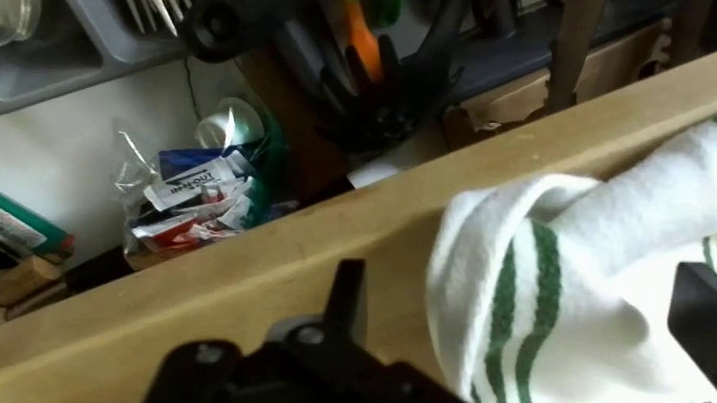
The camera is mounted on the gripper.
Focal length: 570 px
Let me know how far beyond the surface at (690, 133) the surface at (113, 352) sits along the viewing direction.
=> 3.6 cm.
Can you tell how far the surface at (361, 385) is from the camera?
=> 9.2 cm.
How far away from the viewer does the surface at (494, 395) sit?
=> 18.3 cm.
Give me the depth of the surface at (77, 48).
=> 29.8 cm.
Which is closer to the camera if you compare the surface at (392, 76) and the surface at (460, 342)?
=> The surface at (460, 342).
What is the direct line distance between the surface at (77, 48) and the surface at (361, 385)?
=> 26.8 cm.
